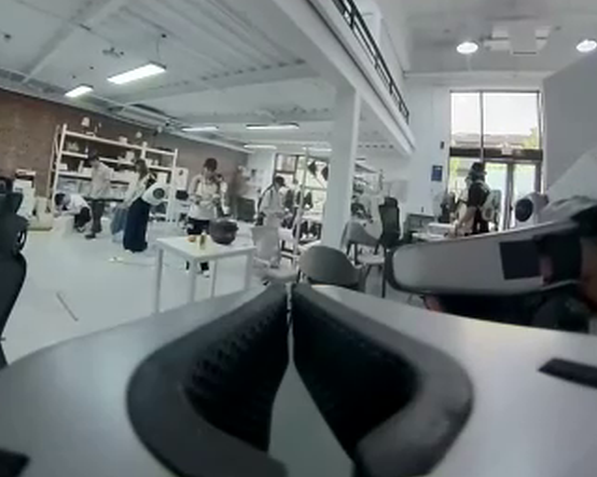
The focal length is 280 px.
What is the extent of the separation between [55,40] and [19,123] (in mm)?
2262

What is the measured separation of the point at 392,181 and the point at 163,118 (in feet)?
19.442

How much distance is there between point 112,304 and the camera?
2533 millimetres

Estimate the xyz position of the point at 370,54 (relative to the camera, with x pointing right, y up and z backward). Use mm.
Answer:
(1217, 2851, -3775)

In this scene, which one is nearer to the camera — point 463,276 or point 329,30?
point 463,276

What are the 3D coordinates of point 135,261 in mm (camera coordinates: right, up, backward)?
(-2279, -432, -3745)

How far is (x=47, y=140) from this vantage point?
384.7 cm

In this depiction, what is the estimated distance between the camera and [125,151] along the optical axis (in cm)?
439.9

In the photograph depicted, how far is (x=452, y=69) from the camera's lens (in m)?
6.003

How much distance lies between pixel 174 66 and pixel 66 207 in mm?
3372

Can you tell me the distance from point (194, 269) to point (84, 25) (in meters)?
2.522

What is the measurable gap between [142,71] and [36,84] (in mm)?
3229

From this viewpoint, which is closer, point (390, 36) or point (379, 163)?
point (390, 36)

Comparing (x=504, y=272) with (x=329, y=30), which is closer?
(x=504, y=272)

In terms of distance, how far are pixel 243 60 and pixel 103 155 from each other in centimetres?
323.9

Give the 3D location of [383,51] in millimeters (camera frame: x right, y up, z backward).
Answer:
(1856, 3751, -4824)

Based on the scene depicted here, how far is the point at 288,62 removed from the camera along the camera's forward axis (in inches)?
111.54

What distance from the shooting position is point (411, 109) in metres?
6.985

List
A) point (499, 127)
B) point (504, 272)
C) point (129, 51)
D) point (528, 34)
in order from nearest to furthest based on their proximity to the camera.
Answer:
point (504, 272)
point (129, 51)
point (528, 34)
point (499, 127)

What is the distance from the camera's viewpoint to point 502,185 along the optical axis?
6451mm

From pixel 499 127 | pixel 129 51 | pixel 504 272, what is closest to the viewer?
pixel 504 272

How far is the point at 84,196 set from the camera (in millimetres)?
4328

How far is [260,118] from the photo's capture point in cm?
442.9
